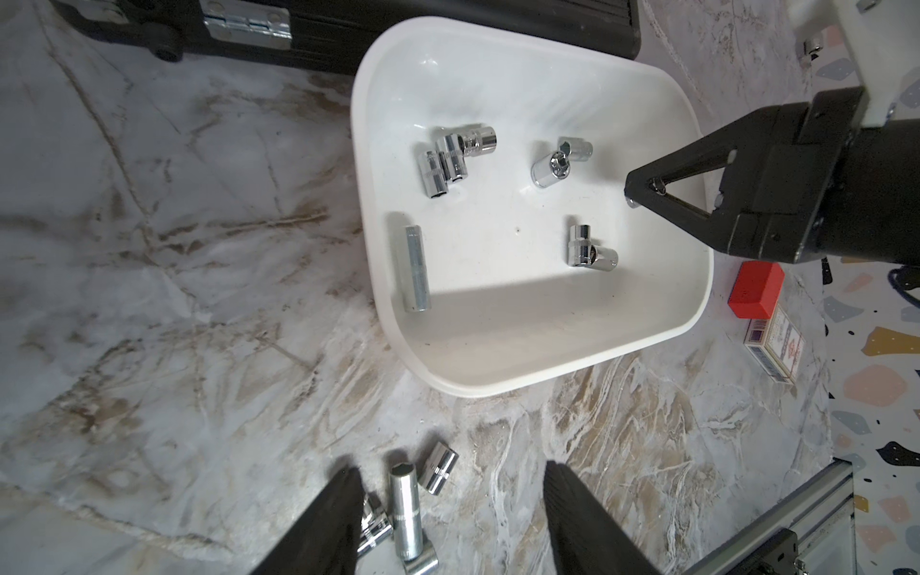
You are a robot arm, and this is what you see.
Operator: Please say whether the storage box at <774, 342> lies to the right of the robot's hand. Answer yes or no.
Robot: Yes
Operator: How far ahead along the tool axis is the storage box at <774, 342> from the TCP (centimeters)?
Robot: 24.0 cm
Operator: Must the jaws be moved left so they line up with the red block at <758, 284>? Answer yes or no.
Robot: No
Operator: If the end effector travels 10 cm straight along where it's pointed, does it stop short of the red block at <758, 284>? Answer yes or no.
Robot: Yes
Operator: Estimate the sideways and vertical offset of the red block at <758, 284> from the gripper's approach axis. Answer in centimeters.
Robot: Right by 32.3 cm, then down by 5.4 cm
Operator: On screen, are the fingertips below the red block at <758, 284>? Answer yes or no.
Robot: Yes
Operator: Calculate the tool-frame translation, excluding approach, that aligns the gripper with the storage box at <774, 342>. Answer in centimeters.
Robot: Right by 35.9 cm, then down by 11.6 cm
